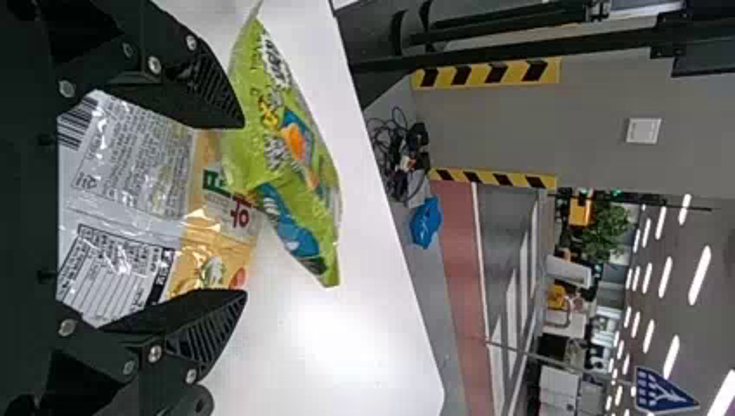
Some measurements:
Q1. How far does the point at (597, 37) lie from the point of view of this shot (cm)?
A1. 104.1 cm

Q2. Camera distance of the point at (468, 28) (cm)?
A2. 190.7 cm

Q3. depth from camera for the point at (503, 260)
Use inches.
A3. 198.4 in

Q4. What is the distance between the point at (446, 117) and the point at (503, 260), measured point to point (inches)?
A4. 130.6 in

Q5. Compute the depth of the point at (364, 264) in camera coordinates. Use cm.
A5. 62.5 cm

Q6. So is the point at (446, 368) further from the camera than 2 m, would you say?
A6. yes

